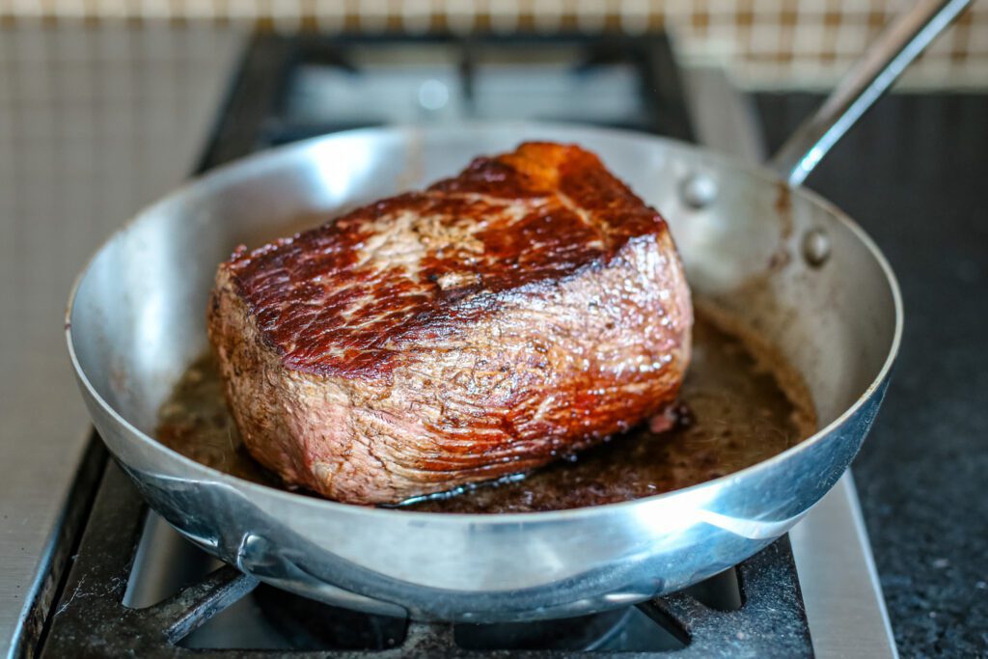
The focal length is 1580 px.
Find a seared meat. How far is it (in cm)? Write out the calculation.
Position in the image: (453, 328)
Endpoints: (229, 392), (679, 269)
Apparent size = sqrt((679 - 229)^2 + (392 - 269)^2) = 467 px
Physical size ≈ 15.9 cm
Distance from the camera = focal length * physical size / apparent size = 1580 * 15.9 / 467 = 53.8 cm
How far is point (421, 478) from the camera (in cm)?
53.3
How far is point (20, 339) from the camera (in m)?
0.641
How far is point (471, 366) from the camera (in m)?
0.524
